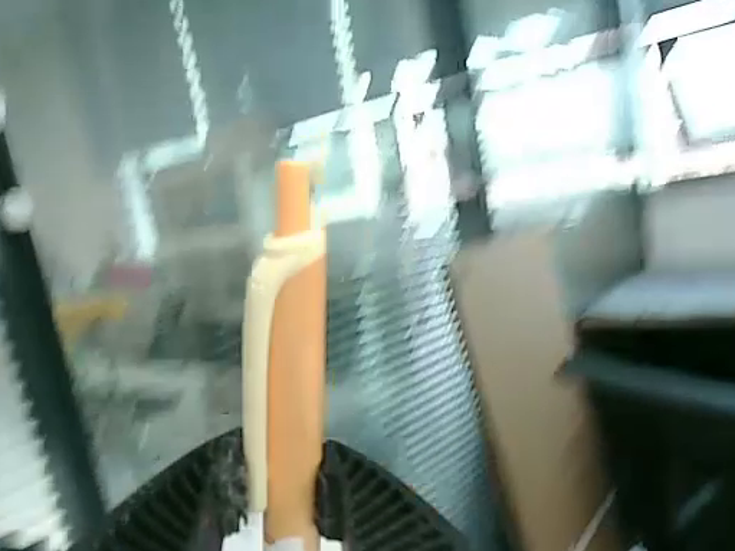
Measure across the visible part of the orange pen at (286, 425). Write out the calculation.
True size ≈ 1.6 cm
Edges: (243, 425), (322, 426)
Size in pixels = √((322 − 243)² + (426 − 425)²) = 79 px
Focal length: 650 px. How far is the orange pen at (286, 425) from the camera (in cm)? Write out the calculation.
Depth = focal length × true size ÷ size in pixels = 650 × 1.6 ÷ 79 = 13.2 cm
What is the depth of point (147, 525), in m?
0.099
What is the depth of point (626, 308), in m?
1.464
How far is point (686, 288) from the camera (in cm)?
153.7
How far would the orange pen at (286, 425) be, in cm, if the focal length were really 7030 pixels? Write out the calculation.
Depth = focal length × true size ÷ size in pixels = 7030 × 1.6 ÷ 79 = 142.4 cm
